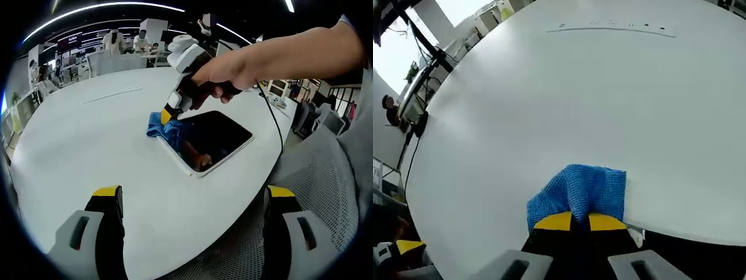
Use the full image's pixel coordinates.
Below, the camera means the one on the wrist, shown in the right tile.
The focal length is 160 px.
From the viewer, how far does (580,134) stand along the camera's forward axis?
174 mm

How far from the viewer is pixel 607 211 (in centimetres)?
10.7

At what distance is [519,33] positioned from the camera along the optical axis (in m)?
0.408

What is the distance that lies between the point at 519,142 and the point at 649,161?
0.152 meters

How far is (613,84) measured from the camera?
19.1cm

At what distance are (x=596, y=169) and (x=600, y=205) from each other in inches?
1.09

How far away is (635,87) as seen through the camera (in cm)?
17.8

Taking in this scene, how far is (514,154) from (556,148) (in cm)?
5.6

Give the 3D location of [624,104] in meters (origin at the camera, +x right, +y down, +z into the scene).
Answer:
(0.075, -0.042, 0.172)

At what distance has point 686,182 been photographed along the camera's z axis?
11.2cm

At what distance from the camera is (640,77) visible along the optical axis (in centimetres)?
18.2

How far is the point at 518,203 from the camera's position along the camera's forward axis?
162 mm

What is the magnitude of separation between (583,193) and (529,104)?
0.159 m

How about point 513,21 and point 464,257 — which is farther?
point 513,21

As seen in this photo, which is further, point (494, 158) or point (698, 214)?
point (494, 158)

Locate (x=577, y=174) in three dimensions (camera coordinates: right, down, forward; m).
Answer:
(0.013, 0.025, 0.112)

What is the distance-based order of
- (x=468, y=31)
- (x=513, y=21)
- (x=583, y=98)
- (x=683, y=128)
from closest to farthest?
1. (x=683, y=128)
2. (x=583, y=98)
3. (x=513, y=21)
4. (x=468, y=31)
